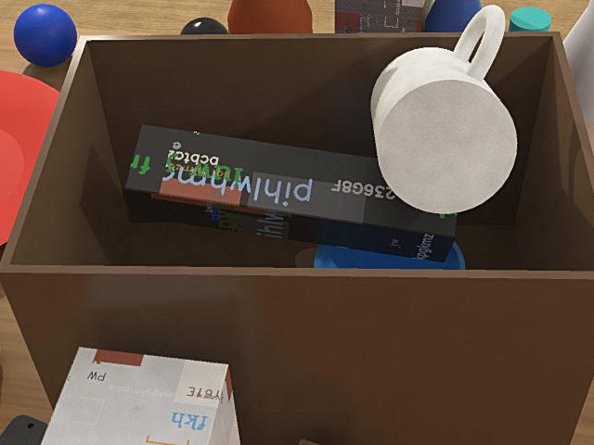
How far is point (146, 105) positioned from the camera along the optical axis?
2.019 ft

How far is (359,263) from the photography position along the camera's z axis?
0.604 meters

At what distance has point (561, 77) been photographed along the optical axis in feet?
1.776

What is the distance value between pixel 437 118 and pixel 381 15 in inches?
9.39

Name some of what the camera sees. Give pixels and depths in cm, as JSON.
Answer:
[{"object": "box", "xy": [278, 194], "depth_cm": 53.8}, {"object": "ball", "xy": [45, 35], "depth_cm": 80.6}, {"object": "mug", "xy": [445, 122], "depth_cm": 47.3}]

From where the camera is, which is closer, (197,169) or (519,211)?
(197,169)

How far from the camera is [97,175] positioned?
0.608m

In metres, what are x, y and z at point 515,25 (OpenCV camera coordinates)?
(0.162, -0.146, 0.685)

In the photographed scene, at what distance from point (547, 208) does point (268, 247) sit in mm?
205

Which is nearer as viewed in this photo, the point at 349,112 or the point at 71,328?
the point at 71,328

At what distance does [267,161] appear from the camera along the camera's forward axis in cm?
54.8

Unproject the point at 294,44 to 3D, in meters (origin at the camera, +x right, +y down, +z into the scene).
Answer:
(-0.001, -0.112, 0.575)

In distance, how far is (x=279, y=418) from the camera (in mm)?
528

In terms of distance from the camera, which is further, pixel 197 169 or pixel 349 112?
pixel 349 112

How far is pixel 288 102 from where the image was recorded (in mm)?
609

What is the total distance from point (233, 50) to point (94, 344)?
21.0cm

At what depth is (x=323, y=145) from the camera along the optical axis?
0.635 metres

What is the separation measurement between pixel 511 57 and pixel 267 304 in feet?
0.790
